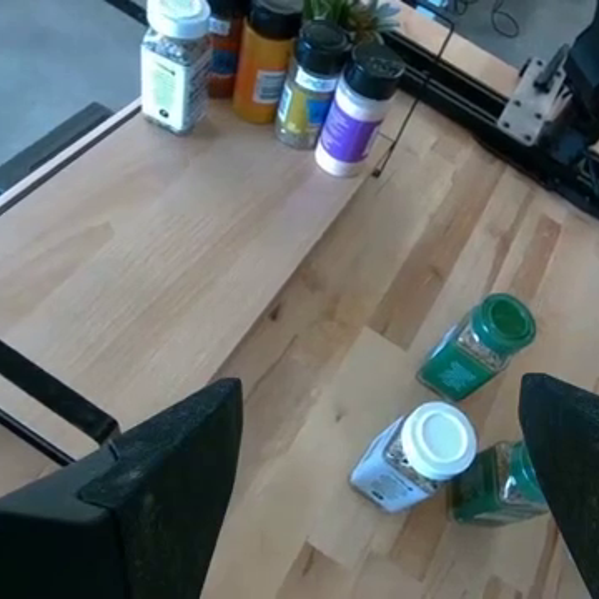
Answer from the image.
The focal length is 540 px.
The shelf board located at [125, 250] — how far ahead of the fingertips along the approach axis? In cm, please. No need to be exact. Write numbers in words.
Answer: Twenty-nine centimetres
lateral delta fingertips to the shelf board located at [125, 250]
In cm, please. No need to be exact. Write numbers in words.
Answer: Left sixteen centimetres
